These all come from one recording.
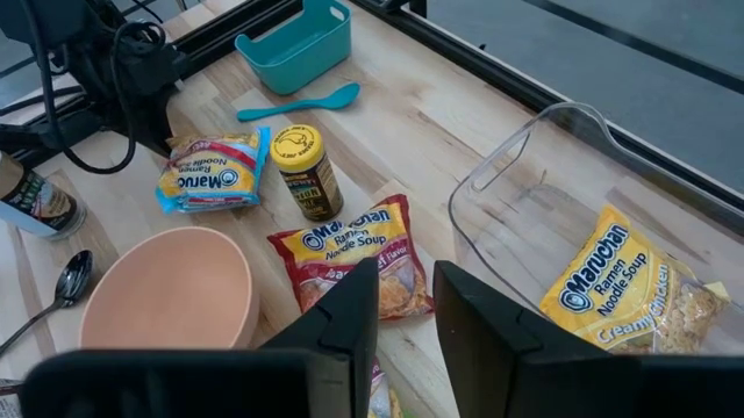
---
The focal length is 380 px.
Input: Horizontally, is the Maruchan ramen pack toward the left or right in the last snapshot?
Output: left
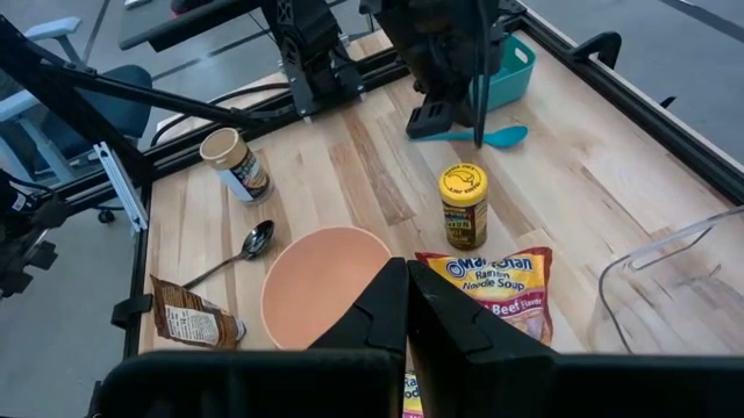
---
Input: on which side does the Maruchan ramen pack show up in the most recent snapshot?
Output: right
